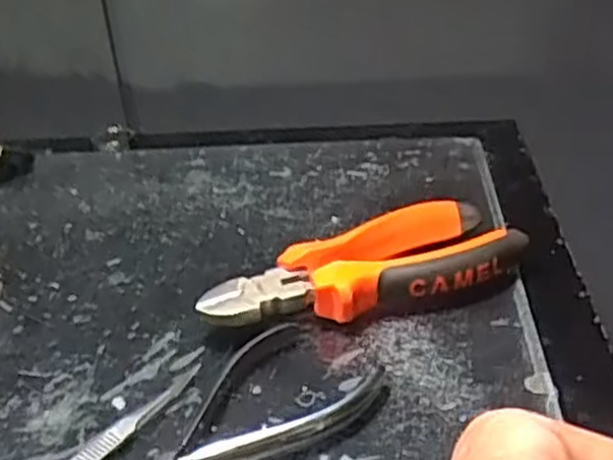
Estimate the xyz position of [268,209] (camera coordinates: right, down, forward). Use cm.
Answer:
(-2.2, -1.2, 46.2)

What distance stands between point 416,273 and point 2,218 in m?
0.272

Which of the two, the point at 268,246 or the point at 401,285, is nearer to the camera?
the point at 401,285

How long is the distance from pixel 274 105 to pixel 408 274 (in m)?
0.461

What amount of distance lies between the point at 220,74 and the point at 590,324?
0.534 metres

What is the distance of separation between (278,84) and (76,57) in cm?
19.6

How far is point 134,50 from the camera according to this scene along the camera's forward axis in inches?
31.19

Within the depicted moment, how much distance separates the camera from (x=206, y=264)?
0.414 m

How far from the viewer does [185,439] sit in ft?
0.999

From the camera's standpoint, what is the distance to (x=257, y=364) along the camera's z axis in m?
0.339

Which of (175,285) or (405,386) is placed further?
(175,285)

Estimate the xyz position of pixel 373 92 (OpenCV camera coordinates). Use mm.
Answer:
(66, -136, 770)

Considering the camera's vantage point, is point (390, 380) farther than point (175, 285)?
No

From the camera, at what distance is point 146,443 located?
12.01 inches

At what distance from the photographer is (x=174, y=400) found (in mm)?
320

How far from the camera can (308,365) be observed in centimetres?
33.7

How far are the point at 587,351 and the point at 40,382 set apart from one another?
0.779 feet

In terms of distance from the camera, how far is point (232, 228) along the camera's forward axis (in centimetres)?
44.6

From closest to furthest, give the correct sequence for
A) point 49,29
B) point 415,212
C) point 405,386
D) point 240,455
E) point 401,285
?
point 240,455
point 405,386
point 401,285
point 415,212
point 49,29

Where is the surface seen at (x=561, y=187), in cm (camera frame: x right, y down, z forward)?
(30.3, -5.0, 93.7)

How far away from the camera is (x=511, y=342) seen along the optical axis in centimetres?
34.1

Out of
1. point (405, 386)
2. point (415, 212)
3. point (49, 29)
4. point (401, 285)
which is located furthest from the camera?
point (49, 29)

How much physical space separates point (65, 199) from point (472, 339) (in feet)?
0.924
